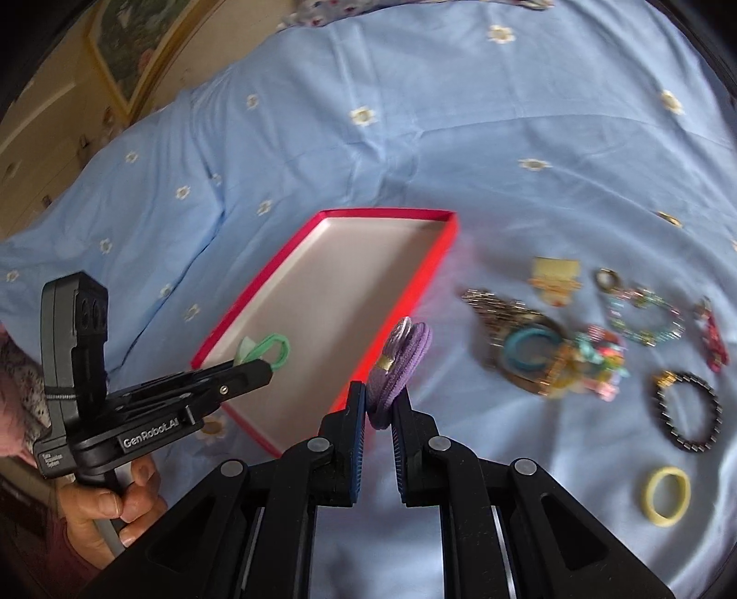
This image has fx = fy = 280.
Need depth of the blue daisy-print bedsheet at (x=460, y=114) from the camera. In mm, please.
386 millimetres
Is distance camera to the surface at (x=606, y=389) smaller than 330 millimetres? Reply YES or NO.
YES
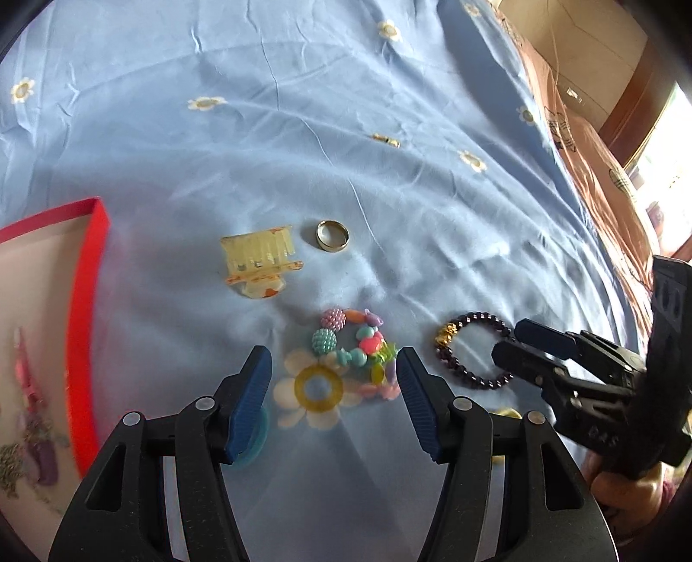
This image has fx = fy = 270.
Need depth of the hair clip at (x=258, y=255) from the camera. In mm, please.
132 millimetres
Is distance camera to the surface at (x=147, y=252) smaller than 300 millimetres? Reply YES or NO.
YES
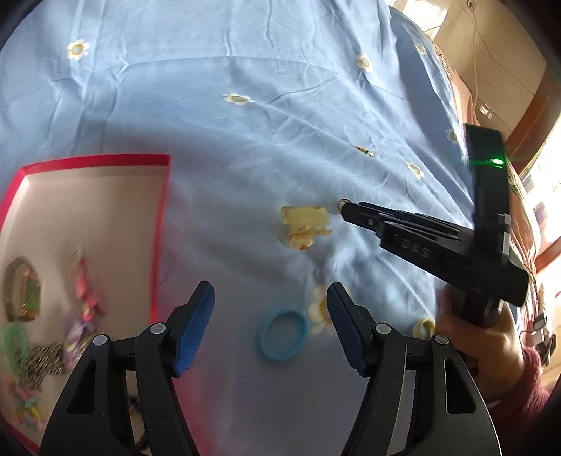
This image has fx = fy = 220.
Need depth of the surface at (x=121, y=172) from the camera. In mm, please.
173 millimetres
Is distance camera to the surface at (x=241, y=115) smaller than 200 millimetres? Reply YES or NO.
NO
